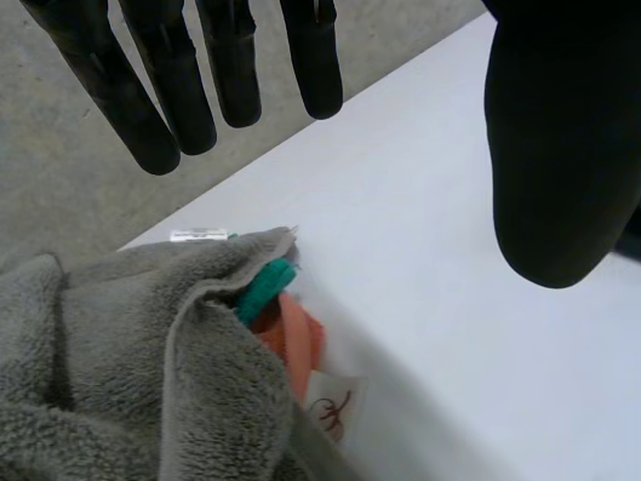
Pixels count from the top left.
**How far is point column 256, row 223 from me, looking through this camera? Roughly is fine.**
502 mm

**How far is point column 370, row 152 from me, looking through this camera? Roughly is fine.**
523 mm

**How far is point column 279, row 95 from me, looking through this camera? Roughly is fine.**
613 mm

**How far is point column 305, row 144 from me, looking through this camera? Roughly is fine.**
594 mm

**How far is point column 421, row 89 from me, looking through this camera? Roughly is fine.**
590 mm

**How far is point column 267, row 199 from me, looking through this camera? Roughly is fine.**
532 mm

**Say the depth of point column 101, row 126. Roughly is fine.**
537 mm

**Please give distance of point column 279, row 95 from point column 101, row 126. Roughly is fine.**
220 mm

